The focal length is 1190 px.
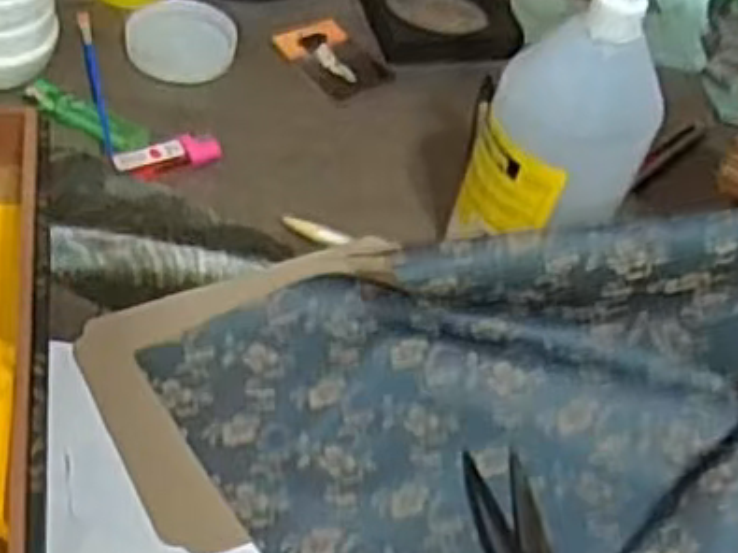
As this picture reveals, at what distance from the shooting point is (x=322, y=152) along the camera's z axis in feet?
2.400

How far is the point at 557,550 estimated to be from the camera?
1.871ft

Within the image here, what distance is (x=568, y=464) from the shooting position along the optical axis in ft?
2.002

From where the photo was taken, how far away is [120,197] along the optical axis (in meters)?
0.670

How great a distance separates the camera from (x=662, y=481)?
607 millimetres

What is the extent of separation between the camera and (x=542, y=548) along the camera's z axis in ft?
1.855

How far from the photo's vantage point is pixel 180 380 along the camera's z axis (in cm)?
59.2

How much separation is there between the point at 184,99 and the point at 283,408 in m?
0.243

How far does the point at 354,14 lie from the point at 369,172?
0.158m

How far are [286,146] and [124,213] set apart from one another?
0.119 metres

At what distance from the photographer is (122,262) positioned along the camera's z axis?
635 mm

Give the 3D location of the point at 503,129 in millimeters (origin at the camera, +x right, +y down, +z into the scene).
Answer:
(62, -72, 619)

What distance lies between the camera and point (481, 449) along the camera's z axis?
0.604 m

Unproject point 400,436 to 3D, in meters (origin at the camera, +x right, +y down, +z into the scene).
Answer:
(0.013, 0.078, 0.597)

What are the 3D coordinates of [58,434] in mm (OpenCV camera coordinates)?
(-149, 76, 559)
